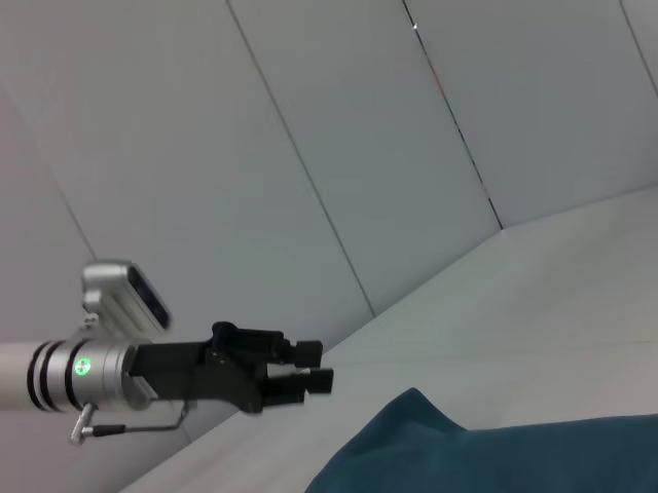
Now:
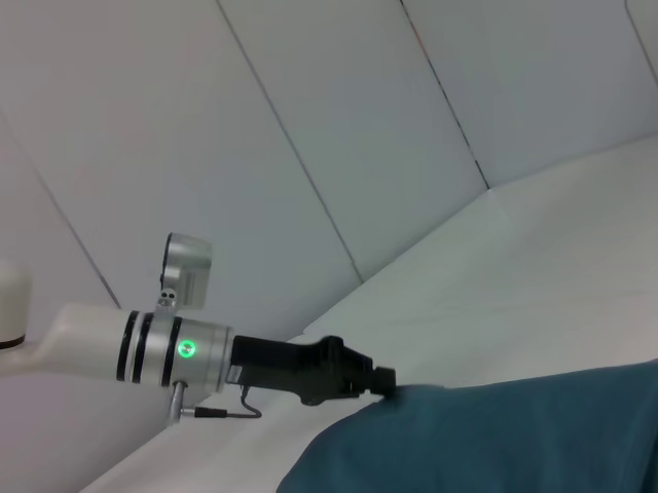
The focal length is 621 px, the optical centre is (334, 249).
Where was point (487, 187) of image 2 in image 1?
[501, 227]
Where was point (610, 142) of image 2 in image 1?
[624, 187]
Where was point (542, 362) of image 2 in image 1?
[555, 407]
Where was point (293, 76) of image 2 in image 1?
[313, 113]
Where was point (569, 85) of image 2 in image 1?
[583, 130]
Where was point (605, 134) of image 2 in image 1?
[618, 179]
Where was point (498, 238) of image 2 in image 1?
[511, 279]
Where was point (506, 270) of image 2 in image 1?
[519, 312]
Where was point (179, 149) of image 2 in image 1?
[199, 180]
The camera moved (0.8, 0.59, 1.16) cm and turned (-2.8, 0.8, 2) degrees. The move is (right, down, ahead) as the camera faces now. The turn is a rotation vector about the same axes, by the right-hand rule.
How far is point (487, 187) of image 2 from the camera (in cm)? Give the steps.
Match in image 1: (501, 227)
Lens distortion: small
Without the rotation = (501, 227) rotated by (2.8, -0.8, -2) degrees = (491, 191)
Parallax in x = 491 − 487 = 4 px, too small to triangulate
Depth by eye ≈ 136.0 cm
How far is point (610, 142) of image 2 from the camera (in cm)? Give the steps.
Match in image 1: (624, 187)
Lens distortion: small
Without the rotation = (624, 187) rotated by (2.8, -0.8, -2) degrees = (612, 147)
Parallax in y = 147 − 142 = 5 px, too small to triangulate
Depth by eye ≈ 113.0 cm
